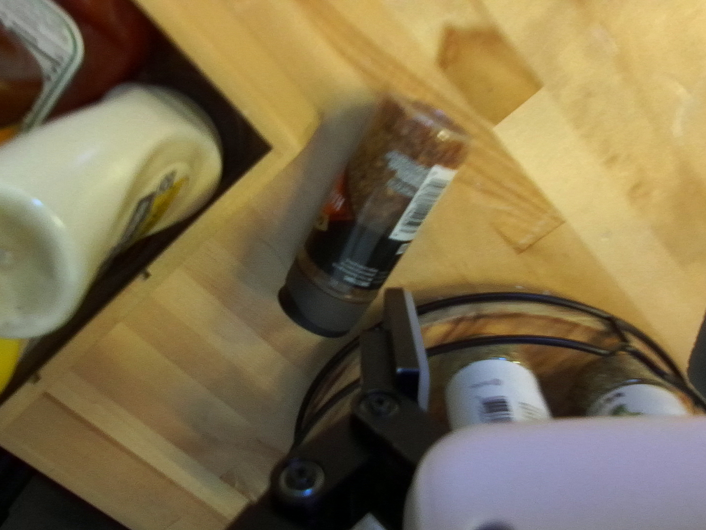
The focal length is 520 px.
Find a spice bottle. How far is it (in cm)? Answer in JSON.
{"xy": [409, 157], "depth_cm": 20.2}
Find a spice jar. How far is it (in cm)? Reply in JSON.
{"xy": [491, 392], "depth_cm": 23.1}
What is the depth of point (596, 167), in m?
0.24
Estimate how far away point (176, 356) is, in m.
0.31
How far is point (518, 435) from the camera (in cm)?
7.9
